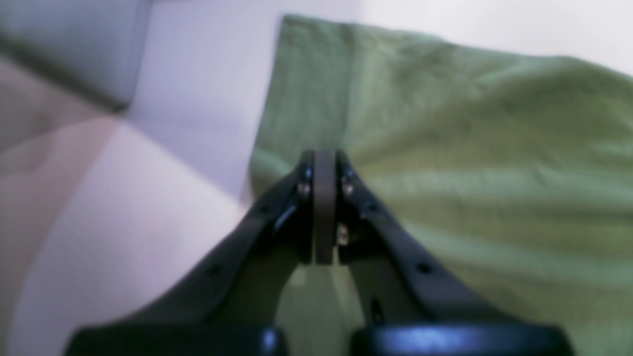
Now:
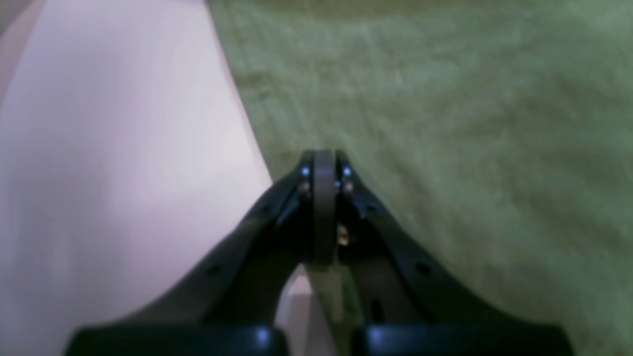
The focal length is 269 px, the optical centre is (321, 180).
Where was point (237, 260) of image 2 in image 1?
on the gripper
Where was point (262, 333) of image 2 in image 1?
on the gripper
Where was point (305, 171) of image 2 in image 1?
on the gripper
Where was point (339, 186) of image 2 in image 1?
on the gripper
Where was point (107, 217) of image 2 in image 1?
out of view
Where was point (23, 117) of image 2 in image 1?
[69, 238]
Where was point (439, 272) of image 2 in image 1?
on the gripper
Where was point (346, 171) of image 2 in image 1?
on the gripper
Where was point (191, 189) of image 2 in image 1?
out of view
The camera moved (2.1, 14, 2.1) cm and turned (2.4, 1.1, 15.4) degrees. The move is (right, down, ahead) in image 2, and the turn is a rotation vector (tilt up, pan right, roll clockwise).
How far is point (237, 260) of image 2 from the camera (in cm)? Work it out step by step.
Match in image 1: it moves with the camera, so can't triangulate
Depth ≈ 6.5 cm
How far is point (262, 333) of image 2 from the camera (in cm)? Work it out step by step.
Match in image 1: it moves with the camera, so can't triangulate
Depth ≈ 3.9 cm
